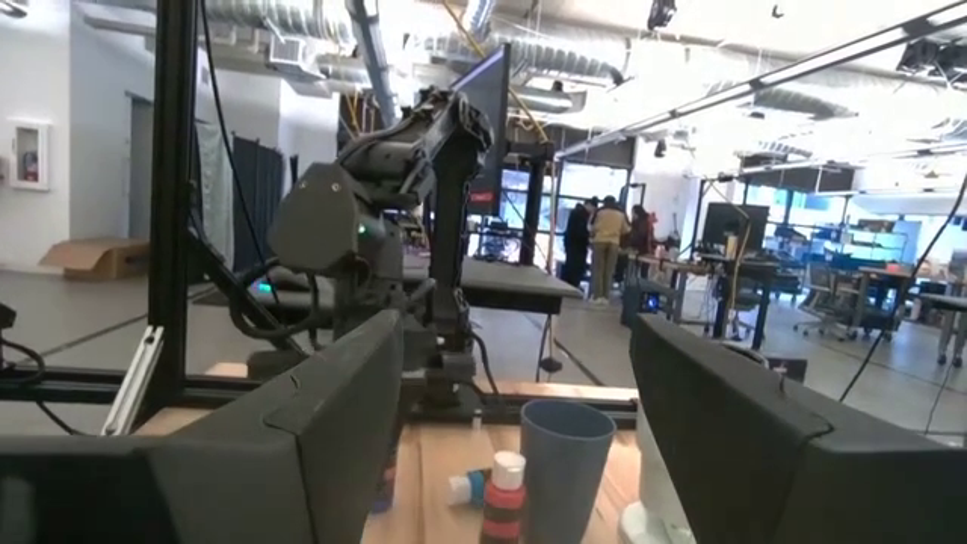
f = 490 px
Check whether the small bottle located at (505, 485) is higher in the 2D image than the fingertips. no
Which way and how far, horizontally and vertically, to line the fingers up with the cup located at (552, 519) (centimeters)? right by 5.2, down by 29.1
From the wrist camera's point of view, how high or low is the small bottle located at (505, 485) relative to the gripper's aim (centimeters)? down by 24.5
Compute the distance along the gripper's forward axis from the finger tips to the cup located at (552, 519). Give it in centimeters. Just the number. 22.6
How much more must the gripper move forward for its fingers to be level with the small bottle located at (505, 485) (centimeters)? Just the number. 21.7
